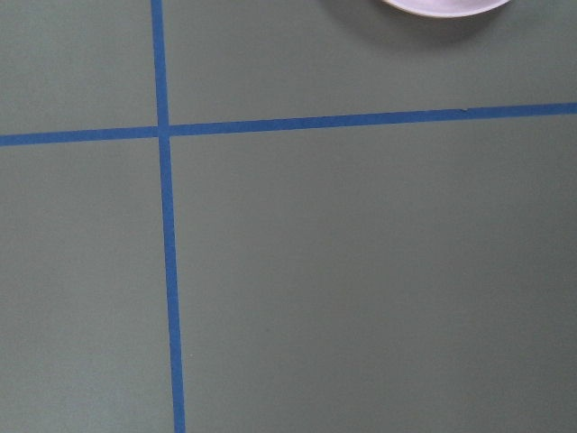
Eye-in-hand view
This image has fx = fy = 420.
**Question:** What depth does the camera see the point at (x=304, y=375) at in mm?
**Answer:** Estimated at 378 millimeters.

**Question:** Let me know the depth of the point at (x=517, y=210). (Unit: mm)
**Answer:** Around 371 millimeters.

**Question:** Check whether the distance from the camera to the point at (x=42, y=395) is below 900 millimeters. Answer yes or no.
**Answer:** Yes.

**Question:** Compute the depth of the point at (x=562, y=161) in camera coordinates. (Unit: mm)
**Answer:** Its depth is about 369 millimeters.

**Question:** Distance from camera to the point at (x=444, y=380): does it exceed 530 millimeters? Answer yes or no.
**Answer:** No.

**Question:** camera to the point at (x=425, y=62) distance pls
(Unit: mm)
**Answer:** About 373 millimeters.

**Question:** Estimate how far the point at (x=517, y=210) lies from the point at (x=42, y=395) in the physical scene. (Unit: mm)
**Answer:** roughly 463 millimeters

**Question:** what is distance of the point at (x=26, y=340) to the camera
(Unit: mm)
**Answer:** 386 millimeters, roughly.

